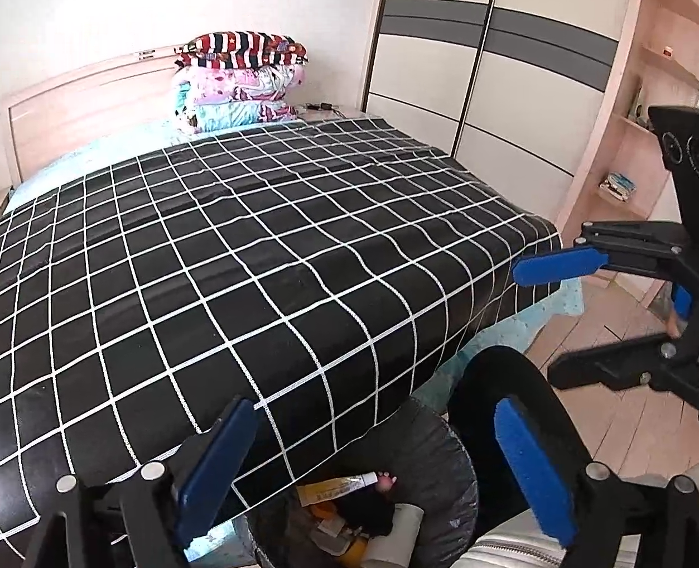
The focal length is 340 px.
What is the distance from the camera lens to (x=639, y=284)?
152.5 cm

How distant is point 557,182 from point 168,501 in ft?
6.072

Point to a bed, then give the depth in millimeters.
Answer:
(233, 262), 296 millimeters

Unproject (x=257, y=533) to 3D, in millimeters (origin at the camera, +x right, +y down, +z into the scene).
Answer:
(-87, 217, 236)

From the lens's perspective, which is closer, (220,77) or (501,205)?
(501,205)

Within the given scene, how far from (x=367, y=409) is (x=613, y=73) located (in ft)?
5.542

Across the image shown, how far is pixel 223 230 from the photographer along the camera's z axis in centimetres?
33.2

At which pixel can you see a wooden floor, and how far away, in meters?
[623,418], 0.957 meters

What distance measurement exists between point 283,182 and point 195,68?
133.4 centimetres

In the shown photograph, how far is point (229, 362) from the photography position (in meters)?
0.217

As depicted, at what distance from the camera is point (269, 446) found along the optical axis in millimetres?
215

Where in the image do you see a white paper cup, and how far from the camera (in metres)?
(395,536), 0.306 metres

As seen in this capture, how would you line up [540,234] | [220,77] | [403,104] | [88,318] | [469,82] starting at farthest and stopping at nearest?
[403,104] > [469,82] > [220,77] > [540,234] > [88,318]

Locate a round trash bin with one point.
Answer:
[456,519]

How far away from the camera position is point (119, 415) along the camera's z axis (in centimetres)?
17.1

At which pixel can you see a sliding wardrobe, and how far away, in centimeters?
[490,51], 142.3 centimeters

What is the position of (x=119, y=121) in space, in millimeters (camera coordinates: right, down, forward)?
(-1249, -891, 1386)

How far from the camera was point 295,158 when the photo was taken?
492 millimetres

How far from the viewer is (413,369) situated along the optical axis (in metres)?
0.307

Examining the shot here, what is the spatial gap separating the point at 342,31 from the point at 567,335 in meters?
2.237

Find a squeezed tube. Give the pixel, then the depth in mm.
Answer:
[340, 487], 342 mm

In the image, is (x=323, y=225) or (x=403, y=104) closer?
(x=323, y=225)

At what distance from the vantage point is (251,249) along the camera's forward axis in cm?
31.4
